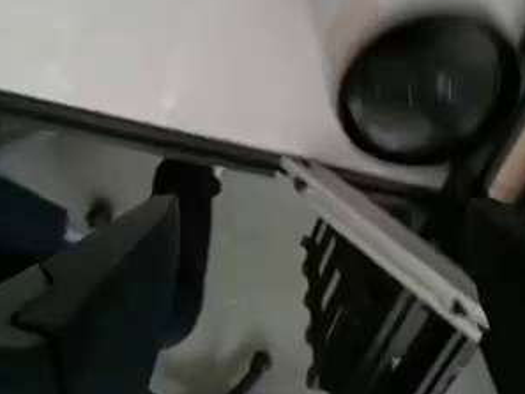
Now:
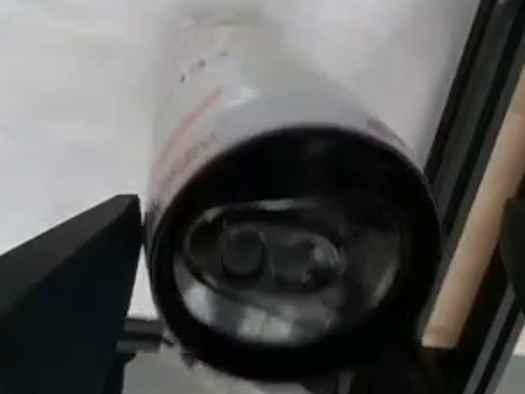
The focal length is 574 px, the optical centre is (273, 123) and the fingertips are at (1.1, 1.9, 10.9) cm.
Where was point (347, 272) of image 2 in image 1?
[454, 107]
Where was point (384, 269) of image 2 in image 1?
[480, 105]
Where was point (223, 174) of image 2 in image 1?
[386, 40]
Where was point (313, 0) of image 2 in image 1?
out of view
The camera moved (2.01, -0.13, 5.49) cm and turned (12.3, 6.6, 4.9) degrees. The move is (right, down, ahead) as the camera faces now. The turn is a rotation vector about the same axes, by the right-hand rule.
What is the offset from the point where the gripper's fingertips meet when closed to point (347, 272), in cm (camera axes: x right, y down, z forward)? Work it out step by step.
Same point in image 1: (454, 107)
Lens distortion: small
Corrected for the turn = (454, 107) rotated by (-12.3, -6.6, -4.9) degrees = (389, 218)
Shift in y = 218 − 272 = -54 px
Pixels from centre = 218 − 123 = 95 px
Depth = (focal length × move down − pixels from centre × move ahead) / shift = (574 × (-0.13) − 95 × 5.49) / (-54) = (-74.62 − 521.55) / (-54) = -596.17 / (-54) = 11.0 cm
Right of the camera = (x − centre x) × depth / focal length = (347 − 273) × 11.0 / 574 = 1.4 cm
Down from the camera = (y − centre y) × depth / focal length = (272 − 123) × 11.0 / 574 = 2.9 cm
Offset = (right, down, depth) − fingertips = (1.4, 2.9, 11.0) − (1.1, 1.9, 10.9) = (0.3, 1.0, 0.1) cm
Between the fingers? maybe
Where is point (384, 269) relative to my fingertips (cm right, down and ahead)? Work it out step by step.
Same point in image 1: (480, 105)
Lens distortion: small
Corrected for the turn = (480, 105) rotated by (-12.3, -6.6, -4.9) degrees = (413, 213)
Shift in y = 213 − 269 = -56 px
Pixels from centre = 213 − 123 = 90 px
Depth = (focal length × move down − pixels from centre × move ahead) / shift = (574 × (-0.13) − 90 × 5.49) / (-56) = (-74.62 − 494.1) / (-56) = -568.72 / (-56) = 10.2 cm
Right of the camera = (x − centre x) × depth / focal length = (384 − 273) × 10.2 / 574 = 2.0 cm
Down from the camera = (y − centre y) × depth / focal length = (269 − 123) × 10.2 / 574 = 2.6 cm
Offset = (right, down, depth) − fingertips = (2.0, 2.6, 10.2) − (1.1, 1.9, 10.9) = (0.9, 0.7, -0.7) cm
Between the fingers? yes
